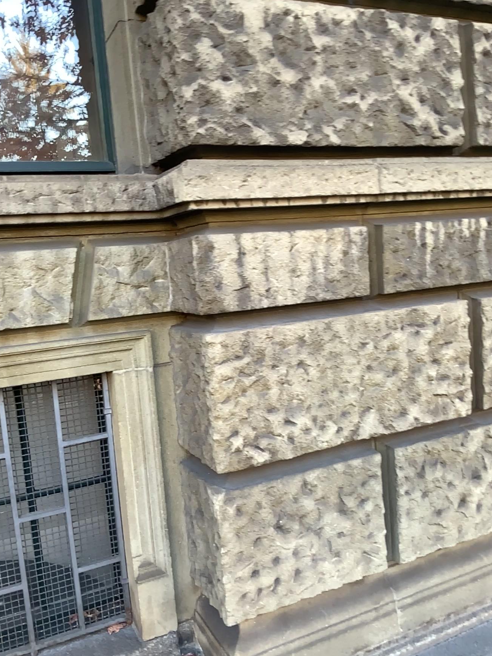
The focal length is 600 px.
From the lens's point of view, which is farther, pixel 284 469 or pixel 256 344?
pixel 284 469

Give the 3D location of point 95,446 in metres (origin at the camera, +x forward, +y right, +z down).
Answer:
(2.26, -0.56, 0.44)

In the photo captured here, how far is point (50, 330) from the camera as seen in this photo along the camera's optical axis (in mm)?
1974

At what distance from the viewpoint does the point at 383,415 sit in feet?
7.10

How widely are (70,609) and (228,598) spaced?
0.67m

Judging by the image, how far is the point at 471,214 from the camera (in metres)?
2.30

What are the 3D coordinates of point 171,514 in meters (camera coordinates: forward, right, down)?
(2.27, -0.28, 0.70)

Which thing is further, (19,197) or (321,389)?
(321,389)

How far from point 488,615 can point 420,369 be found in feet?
3.44

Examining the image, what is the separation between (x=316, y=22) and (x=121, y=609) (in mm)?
2216

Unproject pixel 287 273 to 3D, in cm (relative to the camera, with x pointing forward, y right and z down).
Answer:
(196, 14, -18)

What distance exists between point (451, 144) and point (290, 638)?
1852mm

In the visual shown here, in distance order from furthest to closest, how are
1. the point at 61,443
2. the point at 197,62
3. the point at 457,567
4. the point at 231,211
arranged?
the point at 457,567, the point at 61,443, the point at 231,211, the point at 197,62

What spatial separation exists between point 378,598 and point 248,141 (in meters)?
1.71

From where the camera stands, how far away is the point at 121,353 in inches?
82.5

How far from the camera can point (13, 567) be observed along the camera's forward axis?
2154mm

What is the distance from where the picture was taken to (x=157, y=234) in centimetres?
202

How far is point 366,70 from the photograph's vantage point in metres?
2.02

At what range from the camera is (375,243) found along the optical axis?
209 centimetres

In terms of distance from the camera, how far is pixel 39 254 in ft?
6.31

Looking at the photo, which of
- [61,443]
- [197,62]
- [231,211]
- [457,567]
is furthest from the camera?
[457,567]

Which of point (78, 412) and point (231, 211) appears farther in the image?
point (78, 412)

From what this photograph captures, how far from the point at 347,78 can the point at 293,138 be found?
298 mm
